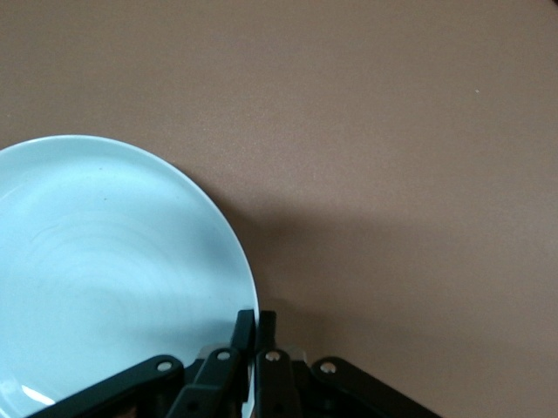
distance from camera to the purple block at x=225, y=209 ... Not in frame.
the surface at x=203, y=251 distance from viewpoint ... 7.2 inches.
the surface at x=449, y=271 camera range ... 7.6 inches.
